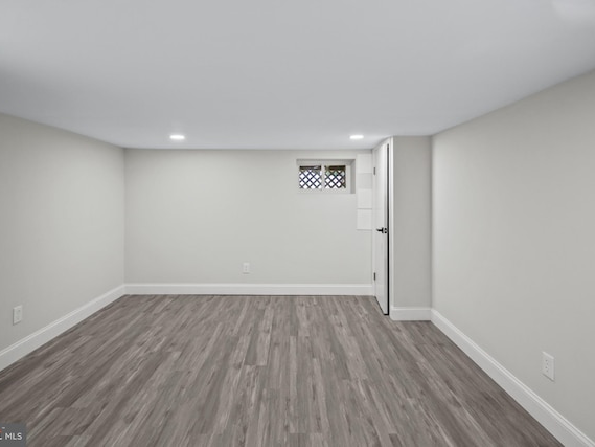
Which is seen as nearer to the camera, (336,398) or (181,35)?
(181,35)

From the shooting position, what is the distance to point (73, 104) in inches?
101

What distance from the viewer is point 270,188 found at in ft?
16.4

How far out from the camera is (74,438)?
194cm

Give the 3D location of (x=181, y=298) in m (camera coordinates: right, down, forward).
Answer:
(-1.65, 1.07, 4.81)

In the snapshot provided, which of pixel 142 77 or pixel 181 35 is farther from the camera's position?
pixel 142 77

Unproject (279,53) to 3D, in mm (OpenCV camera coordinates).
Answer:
(-89, -834, 1681)

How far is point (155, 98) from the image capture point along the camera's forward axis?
95.6 inches

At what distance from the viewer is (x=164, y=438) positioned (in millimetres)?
1965

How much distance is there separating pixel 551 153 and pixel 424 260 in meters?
2.07

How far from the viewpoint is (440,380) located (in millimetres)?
2685

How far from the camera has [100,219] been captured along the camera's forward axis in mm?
4343

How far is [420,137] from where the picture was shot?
4.04 m

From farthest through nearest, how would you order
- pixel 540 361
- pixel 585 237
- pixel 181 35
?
pixel 540 361 → pixel 585 237 → pixel 181 35

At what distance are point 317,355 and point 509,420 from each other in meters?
1.47

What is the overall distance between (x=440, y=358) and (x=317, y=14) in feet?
9.59

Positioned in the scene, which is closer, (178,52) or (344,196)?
(178,52)

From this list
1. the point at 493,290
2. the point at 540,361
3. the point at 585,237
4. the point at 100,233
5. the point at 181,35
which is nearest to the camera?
the point at 181,35

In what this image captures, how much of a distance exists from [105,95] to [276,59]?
4.54 feet

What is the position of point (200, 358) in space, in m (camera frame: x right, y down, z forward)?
(-0.86, 1.19, 3.00)

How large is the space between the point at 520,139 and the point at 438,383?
1892 millimetres

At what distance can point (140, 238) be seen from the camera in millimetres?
4959

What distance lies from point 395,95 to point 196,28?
148 cm
